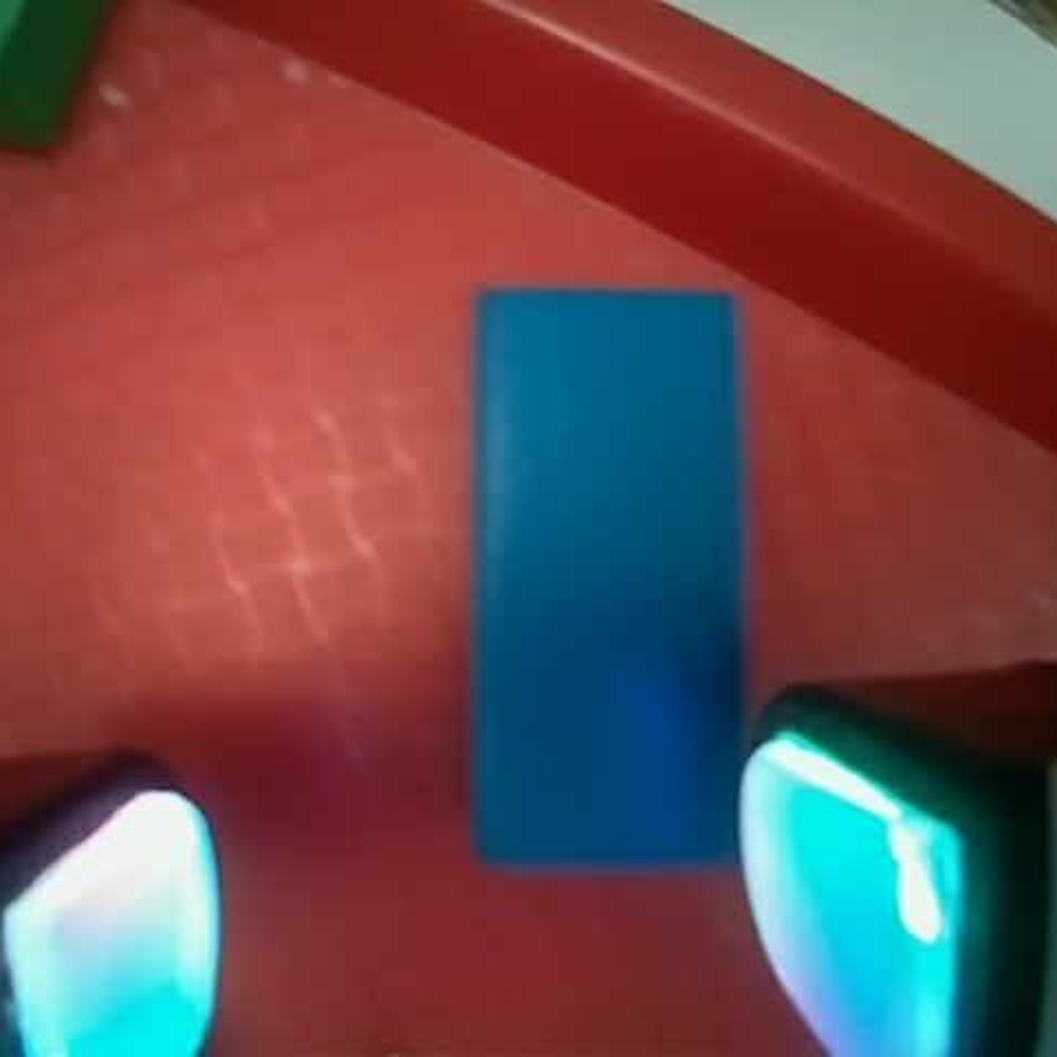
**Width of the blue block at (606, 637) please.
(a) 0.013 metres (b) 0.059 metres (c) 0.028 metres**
(c)

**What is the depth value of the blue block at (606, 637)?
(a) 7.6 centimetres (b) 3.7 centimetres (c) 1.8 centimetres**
(a)

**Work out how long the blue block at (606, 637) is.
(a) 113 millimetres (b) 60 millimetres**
(b)

